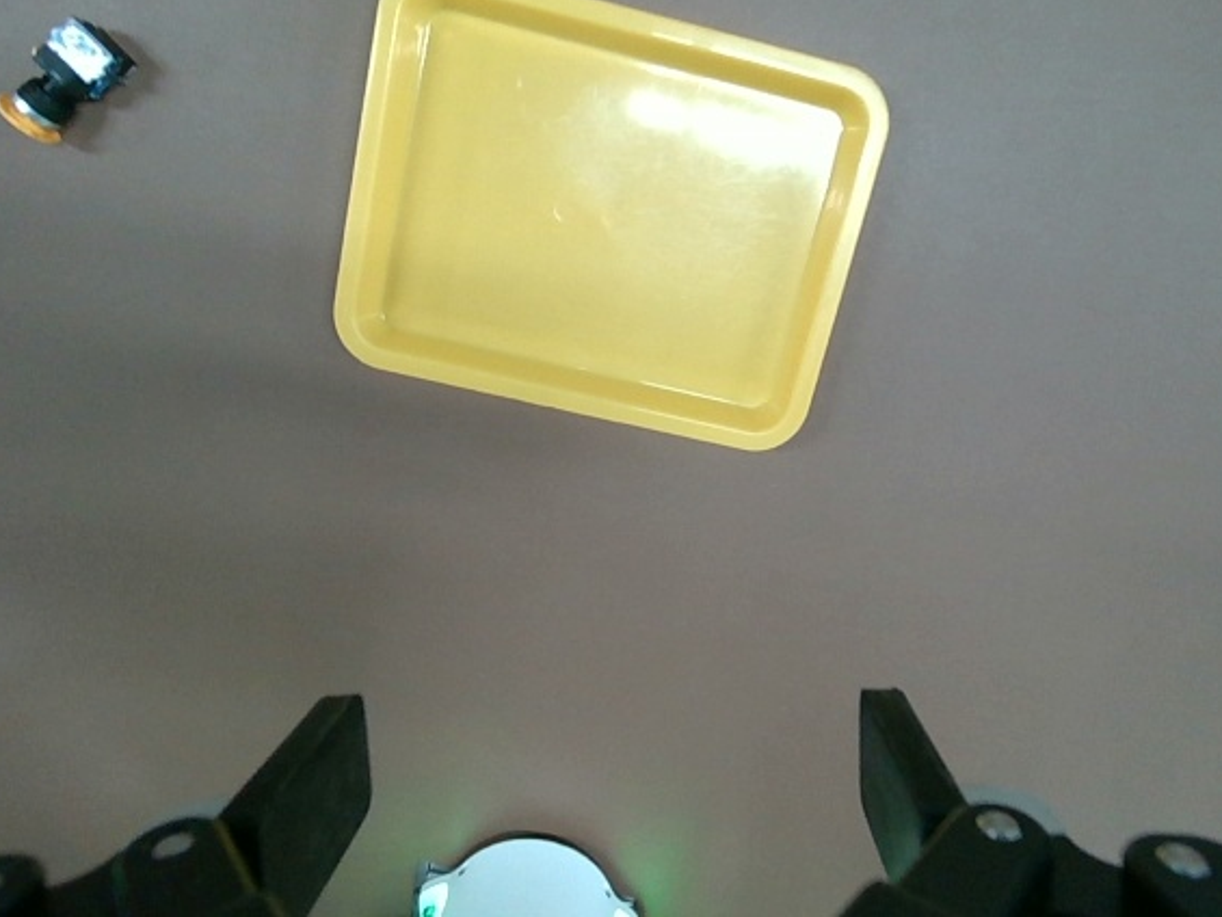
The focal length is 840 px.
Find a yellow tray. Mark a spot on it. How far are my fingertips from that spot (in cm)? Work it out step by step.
Where the fingertips would meet: pixel (614, 706), depth ≈ 16.4 cm
Yellow tray: pixel (608, 197), depth ≈ 57.4 cm
Ahead = object depth - fingertip depth = 57.4 - 16.4 = 41.0 cm
Right of the fingertips ≈ -3.1 cm
Down from the fingertips ≈ -19.9 cm
Total distance = √(ahead² + right² + down²) = √(41.0² + (-3.1)² + (-19.9)²) = 45.7 cm
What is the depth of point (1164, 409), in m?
0.617
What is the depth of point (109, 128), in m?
0.557
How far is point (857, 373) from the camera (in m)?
0.606
